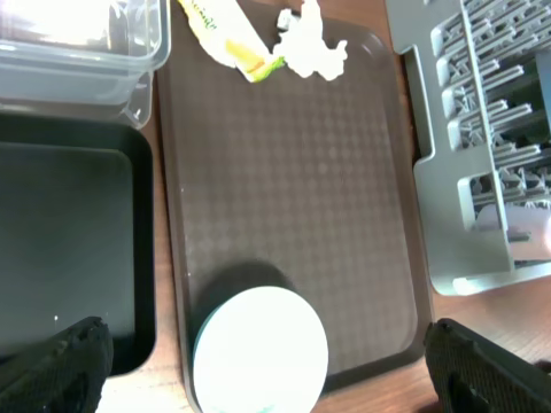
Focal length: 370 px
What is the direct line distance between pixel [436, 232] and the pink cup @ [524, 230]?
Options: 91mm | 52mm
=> 91mm
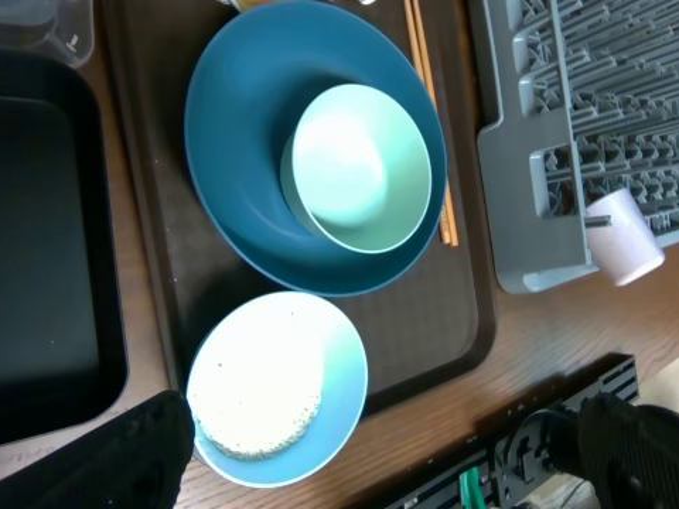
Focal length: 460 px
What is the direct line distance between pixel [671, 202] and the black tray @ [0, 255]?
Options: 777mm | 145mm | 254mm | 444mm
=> 777mm
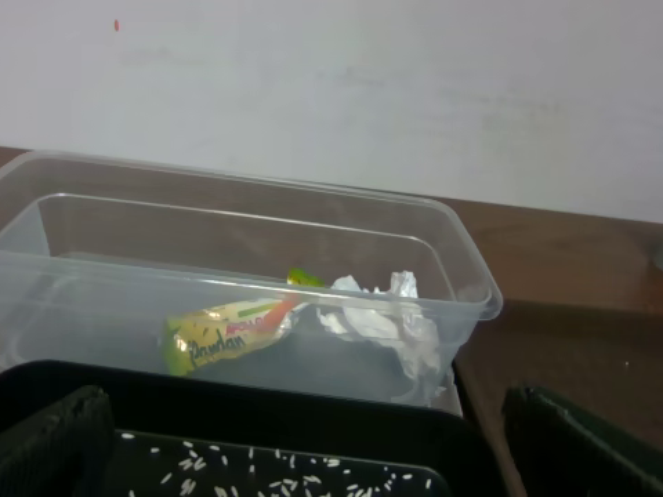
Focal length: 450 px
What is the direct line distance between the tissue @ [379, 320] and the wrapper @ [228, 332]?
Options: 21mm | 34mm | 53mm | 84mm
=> 84mm
